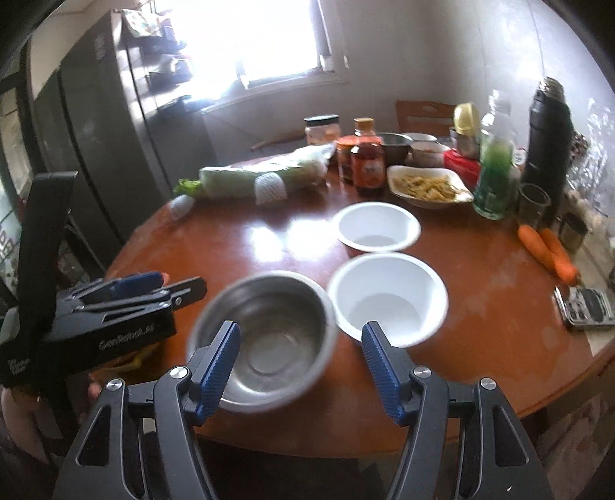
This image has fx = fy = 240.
Depth estimate for the surface at column 477, row 195, please. Answer in a sentence.
It's about 33.1 centimetres away.
From where this photo was taken, how far away is the surface at column 220, row 140? Answer in a sentence.
I'd estimate 132.5 centimetres.
Where along the depth axis is the surface at column 407, row 332, counting from the camera? Answer in a sentence.
It's roughly 21.6 centimetres from the lens.
Which one is more distant from the lens: the surface at column 208, row 404 or the surface at column 348, row 168? Answer in a sentence.
The surface at column 348, row 168 lies farther out.
